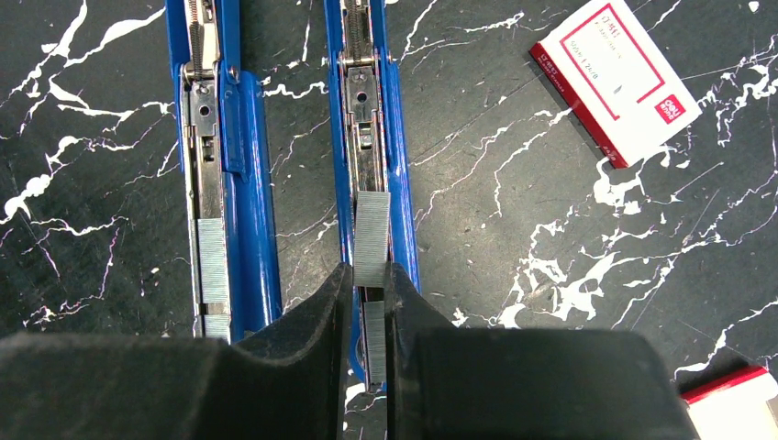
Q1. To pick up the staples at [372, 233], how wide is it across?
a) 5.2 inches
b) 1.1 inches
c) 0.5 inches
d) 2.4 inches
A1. c

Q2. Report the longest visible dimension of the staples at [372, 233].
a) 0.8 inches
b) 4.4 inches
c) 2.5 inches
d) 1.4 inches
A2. d

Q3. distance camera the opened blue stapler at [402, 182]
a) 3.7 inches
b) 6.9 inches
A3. b

